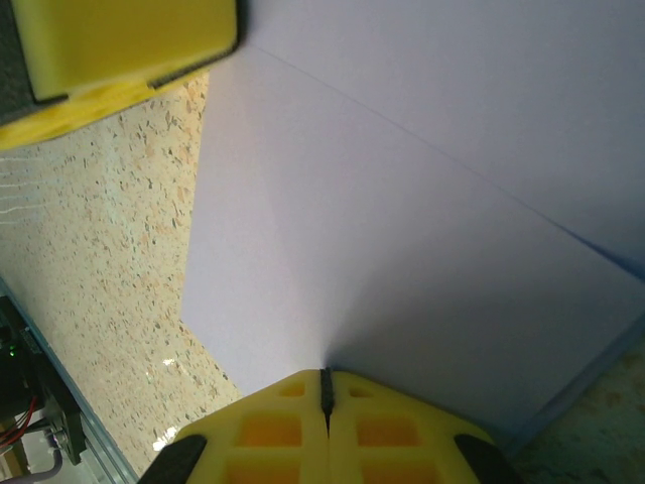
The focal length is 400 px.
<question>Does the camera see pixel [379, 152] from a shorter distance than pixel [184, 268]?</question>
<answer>yes</answer>
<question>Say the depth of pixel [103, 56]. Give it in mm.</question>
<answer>65</answer>
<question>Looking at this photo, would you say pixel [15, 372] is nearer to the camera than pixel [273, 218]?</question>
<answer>no</answer>
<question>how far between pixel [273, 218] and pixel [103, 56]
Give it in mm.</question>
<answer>45</answer>
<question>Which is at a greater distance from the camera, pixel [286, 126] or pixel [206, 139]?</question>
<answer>pixel [206, 139]</answer>
